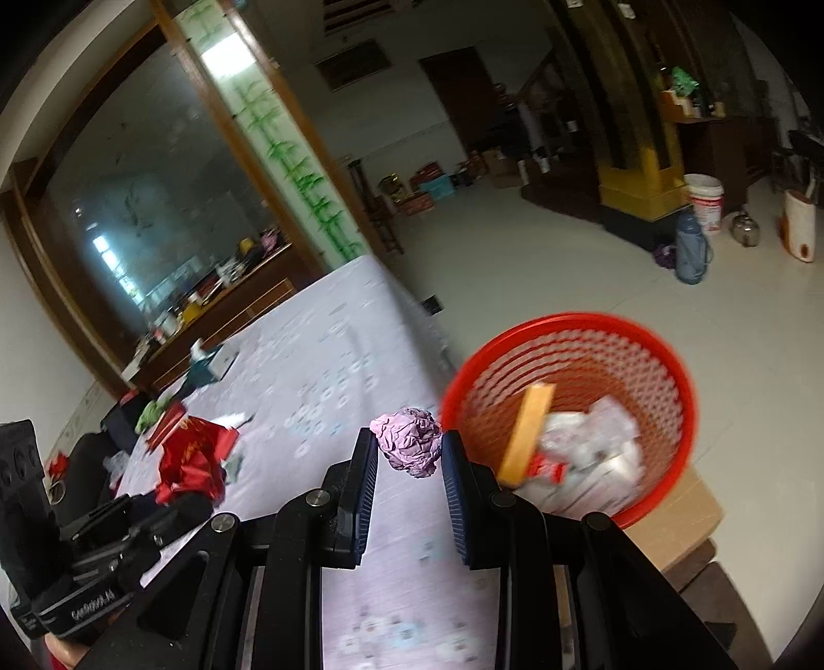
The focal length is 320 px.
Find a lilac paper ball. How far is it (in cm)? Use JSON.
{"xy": [410, 449], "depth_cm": 11.3}
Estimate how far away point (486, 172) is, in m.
3.860
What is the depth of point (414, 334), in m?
0.467
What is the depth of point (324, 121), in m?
3.438
